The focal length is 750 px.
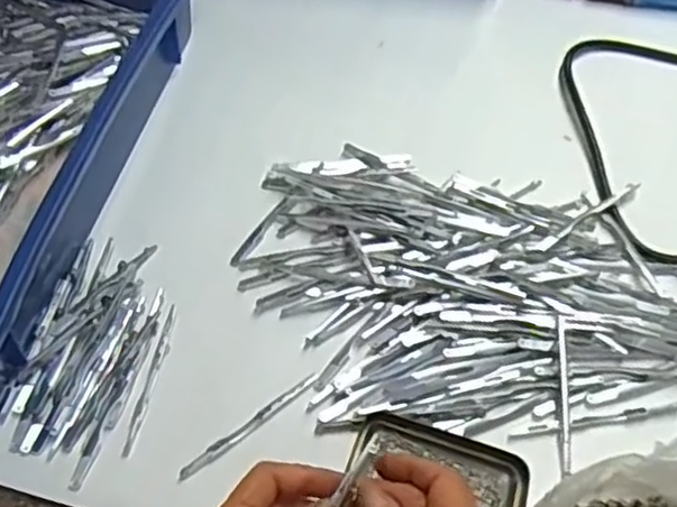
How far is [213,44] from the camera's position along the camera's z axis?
0.653 m

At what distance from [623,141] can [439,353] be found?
0.837 feet

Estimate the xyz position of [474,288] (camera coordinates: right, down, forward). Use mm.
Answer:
(85, 25, 503)

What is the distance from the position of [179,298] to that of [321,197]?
0.131 m

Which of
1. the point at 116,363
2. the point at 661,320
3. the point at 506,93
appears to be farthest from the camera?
the point at 506,93

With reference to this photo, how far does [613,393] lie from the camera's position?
478mm

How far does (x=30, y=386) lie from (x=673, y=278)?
42.7cm

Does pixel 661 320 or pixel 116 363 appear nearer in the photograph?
pixel 116 363

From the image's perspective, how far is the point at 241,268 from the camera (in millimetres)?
521

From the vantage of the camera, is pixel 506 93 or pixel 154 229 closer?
pixel 154 229

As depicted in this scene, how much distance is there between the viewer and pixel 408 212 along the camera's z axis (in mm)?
540

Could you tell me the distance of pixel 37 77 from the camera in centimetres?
60.0

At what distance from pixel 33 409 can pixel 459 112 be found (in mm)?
409

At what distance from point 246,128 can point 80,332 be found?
0.221 metres

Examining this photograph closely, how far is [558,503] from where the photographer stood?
0.398 m

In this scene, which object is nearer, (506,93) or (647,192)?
(647,192)

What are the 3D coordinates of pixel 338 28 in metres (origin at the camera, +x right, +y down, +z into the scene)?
(-0.004, -0.197, 0.693)

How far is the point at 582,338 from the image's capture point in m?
0.493

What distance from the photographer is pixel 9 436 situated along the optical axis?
433mm

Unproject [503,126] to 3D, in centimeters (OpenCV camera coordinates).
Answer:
(12.8, -9.9, 63.8)

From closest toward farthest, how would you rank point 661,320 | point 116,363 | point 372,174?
point 116,363 → point 661,320 → point 372,174

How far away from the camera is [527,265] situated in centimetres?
51.7

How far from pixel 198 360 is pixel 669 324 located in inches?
11.95
